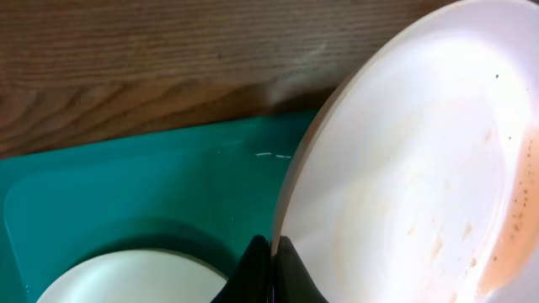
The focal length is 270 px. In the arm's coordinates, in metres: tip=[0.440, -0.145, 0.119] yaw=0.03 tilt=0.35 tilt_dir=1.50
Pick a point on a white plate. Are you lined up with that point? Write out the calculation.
White plate: pixel (130, 276)
Going straight down, the gripper lands at: (263, 179)
Offset right in the picture ≈ -0.107 m
Offset up in the picture ≈ -0.080 m
Picture right, in the arm's axes = (cos(yaw), sin(yaw)) = (cos(0.03), sin(0.03)) = (1.000, 0.030)
Picture up, in the arm's axes = (-sin(yaw), cos(yaw)) = (-0.030, 1.000)
Move = offset right × picture right + offset up × picture up = -0.107 × (1.000, 0.030) + (-0.080) × (-0.030, 1.000) = (-0.105, -0.083) m
Target = tip + move = (0.440, -0.145) + (-0.105, -0.083) = (0.335, -0.228) m
Length of the move = √((-0.105)² + (-0.083)²) = 0.134 m
Lined up (within 0.02 m)? 0.134 ≥ 0.02, so no
